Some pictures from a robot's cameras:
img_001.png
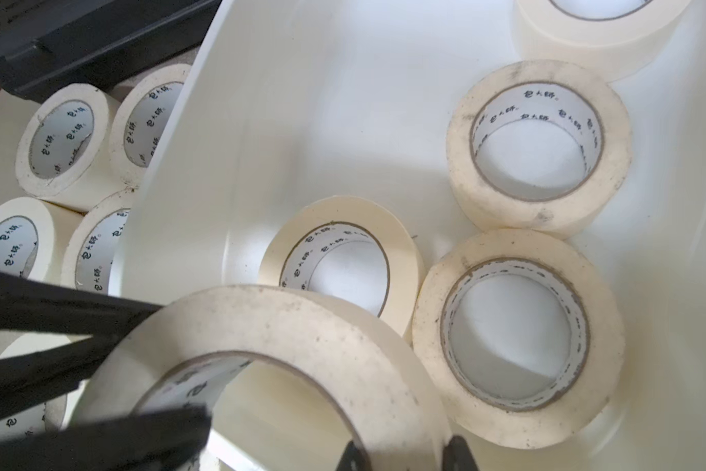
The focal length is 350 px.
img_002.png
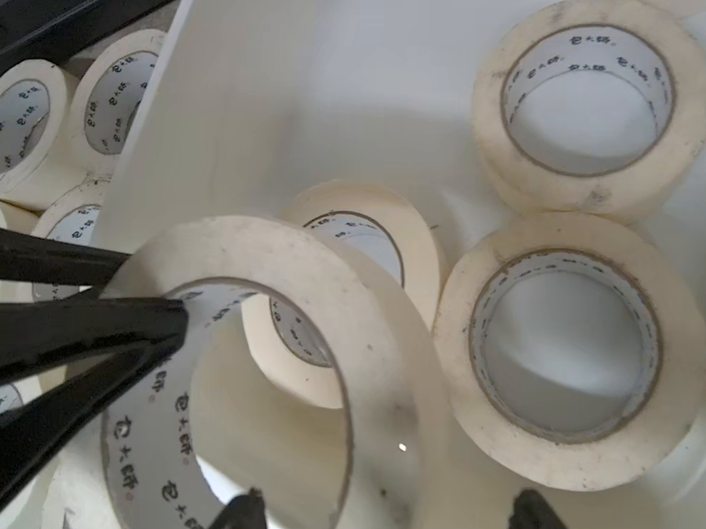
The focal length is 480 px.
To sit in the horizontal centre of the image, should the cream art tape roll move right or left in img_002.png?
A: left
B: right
A
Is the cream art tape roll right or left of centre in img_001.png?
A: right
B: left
A
